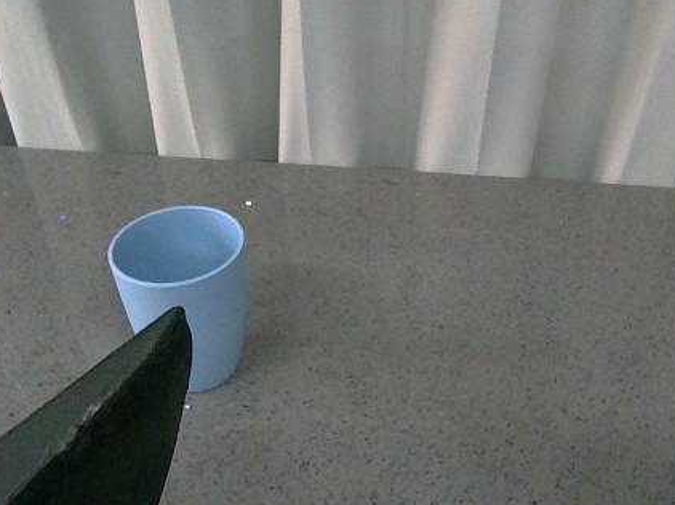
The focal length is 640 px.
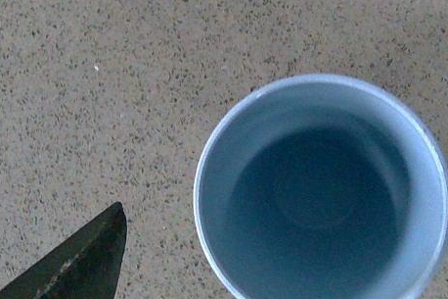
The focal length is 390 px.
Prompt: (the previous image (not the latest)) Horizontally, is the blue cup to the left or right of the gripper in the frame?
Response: left

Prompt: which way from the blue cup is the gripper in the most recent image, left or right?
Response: left

